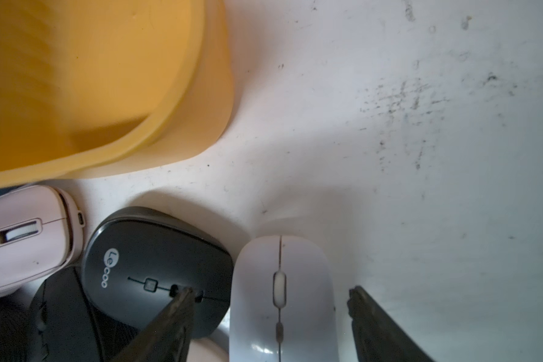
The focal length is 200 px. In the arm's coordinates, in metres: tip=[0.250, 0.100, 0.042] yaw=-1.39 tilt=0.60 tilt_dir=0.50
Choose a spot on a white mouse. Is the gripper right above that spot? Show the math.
White mouse: at (31, 219)
Where the gripper would land: (284, 273)
Error right in the picture ≈ -0.157 m
Error up in the picture ≈ 0.030 m
Picture right, in the arm's axes = (cos(yaw), sin(yaw)) = (cos(-1.39), sin(-1.39)) = (0.180, -0.984)
Picture up, in the arm's axes = (-sin(yaw), cos(yaw)) = (0.984, 0.180)
Move = error right × picture right + error up × picture up = -0.157 × (0.180, -0.984) + 0.030 × (0.984, 0.180) = (0.001, 0.160) m
Goal = tip + move = (0.250, 0.100) + (0.001, 0.160) = (0.251, 0.260) m
Length of the move = √(0.001² + 0.160²) = 0.160 m
Lined up (within 0.02 m)? 0.160 ≥ 0.02, so no
